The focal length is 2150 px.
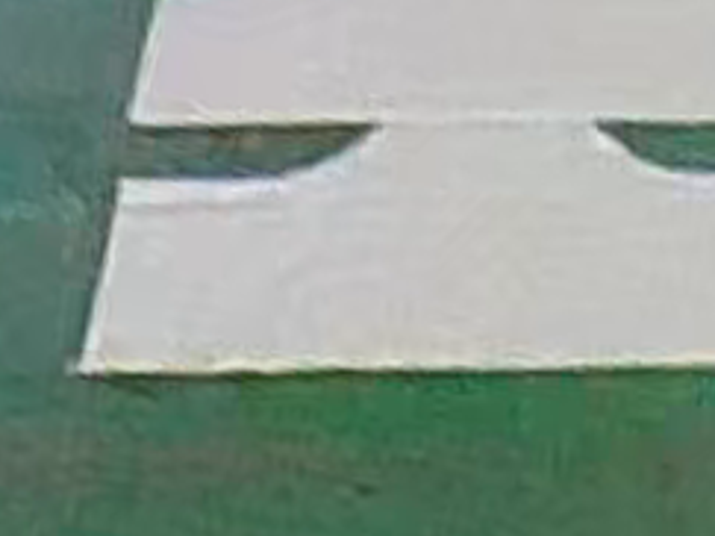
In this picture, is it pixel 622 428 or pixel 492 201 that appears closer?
pixel 622 428

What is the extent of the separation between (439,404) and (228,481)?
0.303 ft

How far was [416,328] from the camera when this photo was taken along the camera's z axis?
0.91 metres

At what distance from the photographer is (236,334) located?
0.91m

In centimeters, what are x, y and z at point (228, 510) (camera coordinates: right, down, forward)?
(-4.9, 9.3, 83.7)

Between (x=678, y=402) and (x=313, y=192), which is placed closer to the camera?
(x=678, y=402)

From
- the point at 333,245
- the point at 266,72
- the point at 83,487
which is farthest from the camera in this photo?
the point at 266,72

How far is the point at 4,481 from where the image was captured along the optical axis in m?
0.85

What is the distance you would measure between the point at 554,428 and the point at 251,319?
139 mm

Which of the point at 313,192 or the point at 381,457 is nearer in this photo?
the point at 381,457

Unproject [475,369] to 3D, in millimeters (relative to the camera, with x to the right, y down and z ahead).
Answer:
(49, 42, 895)

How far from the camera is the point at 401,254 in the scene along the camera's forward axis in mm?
938

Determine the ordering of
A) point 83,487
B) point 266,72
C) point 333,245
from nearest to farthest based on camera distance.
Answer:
1. point 83,487
2. point 333,245
3. point 266,72

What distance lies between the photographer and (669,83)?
1.04 metres

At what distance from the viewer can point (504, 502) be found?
83.4 centimetres

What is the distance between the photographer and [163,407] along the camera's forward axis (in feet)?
2.88

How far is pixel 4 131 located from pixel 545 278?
27.8 cm

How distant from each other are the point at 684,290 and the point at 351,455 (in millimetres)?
167

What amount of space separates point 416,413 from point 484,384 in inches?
1.31

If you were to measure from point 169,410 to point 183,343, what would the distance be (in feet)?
0.12

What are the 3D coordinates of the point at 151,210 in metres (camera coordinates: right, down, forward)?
(-0.091, -0.026, 0.971)

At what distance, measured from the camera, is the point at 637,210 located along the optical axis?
0.96m

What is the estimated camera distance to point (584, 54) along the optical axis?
3.489 feet
